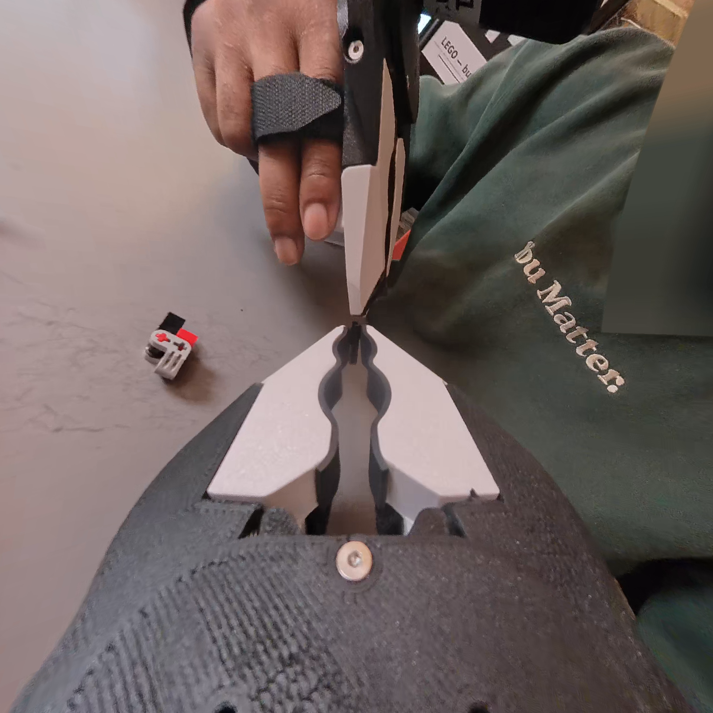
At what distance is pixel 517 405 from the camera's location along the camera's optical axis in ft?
0.726

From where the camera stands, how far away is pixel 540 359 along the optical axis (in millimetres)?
221

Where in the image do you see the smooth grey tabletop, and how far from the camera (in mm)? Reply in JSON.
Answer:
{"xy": [96, 193], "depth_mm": 156}

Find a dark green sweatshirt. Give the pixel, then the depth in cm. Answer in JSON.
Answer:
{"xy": [540, 270], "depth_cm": 23.0}

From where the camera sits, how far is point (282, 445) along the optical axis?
7.5 cm

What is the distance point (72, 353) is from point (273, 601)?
0.128 metres

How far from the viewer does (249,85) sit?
0.443 ft

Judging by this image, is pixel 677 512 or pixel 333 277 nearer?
pixel 677 512

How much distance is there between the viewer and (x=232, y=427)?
8.0 cm

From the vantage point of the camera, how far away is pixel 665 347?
190 mm

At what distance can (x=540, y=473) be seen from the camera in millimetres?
69

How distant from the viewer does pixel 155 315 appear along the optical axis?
146mm

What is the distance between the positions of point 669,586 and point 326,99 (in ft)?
1.171

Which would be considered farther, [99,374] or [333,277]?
[333,277]

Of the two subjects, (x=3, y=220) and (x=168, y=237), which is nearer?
(x=3, y=220)

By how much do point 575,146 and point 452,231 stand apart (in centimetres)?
11.2

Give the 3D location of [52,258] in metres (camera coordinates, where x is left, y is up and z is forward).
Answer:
(0.130, 0.042, 0.128)

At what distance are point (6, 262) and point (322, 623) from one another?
168 millimetres

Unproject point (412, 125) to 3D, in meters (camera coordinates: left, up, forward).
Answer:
(-0.065, 0.267, 0.345)
